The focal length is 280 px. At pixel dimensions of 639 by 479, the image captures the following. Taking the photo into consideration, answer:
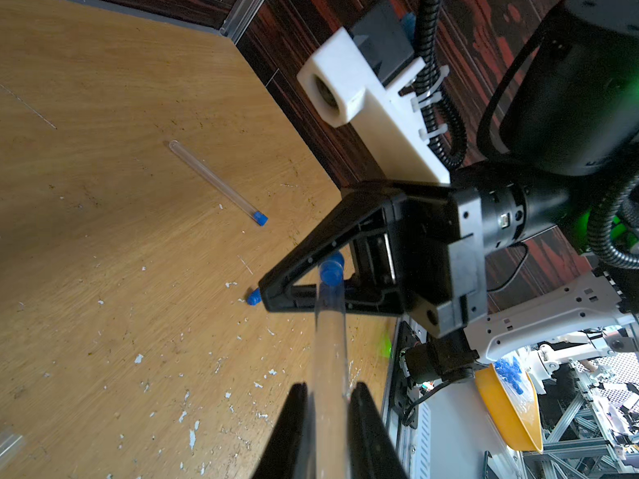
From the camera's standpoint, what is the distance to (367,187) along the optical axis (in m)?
0.16

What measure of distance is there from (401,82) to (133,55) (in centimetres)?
45.8

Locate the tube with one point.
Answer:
(330, 333)

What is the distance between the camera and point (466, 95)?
581 millimetres

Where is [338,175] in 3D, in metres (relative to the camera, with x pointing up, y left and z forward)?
(0.158, -0.053, 0.737)

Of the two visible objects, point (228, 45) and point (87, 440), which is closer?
point (87, 440)

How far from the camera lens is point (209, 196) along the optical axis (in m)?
0.39

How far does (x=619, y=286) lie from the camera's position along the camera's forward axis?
340mm

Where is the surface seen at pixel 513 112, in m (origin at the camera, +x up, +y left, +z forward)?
(0.068, -0.110, 0.155)

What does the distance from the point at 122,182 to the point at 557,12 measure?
1.231 feet

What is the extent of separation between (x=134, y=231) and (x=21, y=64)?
19.5cm

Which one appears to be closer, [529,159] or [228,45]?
[529,159]

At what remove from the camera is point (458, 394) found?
66.9cm

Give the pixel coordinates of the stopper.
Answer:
[330, 271]

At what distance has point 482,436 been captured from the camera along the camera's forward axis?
661mm

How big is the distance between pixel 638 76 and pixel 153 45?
1.869 feet

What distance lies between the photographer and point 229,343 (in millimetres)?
313

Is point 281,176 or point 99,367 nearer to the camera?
point 99,367

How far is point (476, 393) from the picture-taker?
2.486 ft
